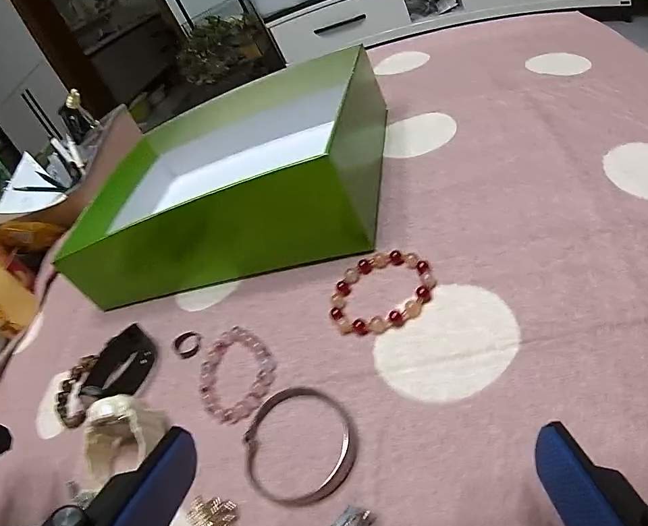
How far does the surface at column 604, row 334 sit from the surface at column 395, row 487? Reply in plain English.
Straight line: 11.9 centimeters.
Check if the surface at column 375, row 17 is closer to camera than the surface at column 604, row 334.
No.
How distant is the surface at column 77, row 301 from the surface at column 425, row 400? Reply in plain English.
About 39.7 centimeters apart.
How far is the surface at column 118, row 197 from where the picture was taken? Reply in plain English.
Maybe 40.4 centimeters.
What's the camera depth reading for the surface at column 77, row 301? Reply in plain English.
The camera is 40.6 centimeters from the surface at column 77, row 301.
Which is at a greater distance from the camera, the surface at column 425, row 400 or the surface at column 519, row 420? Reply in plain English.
The surface at column 425, row 400 lies farther out.
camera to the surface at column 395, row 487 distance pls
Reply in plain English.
It's 15.5 centimeters away.
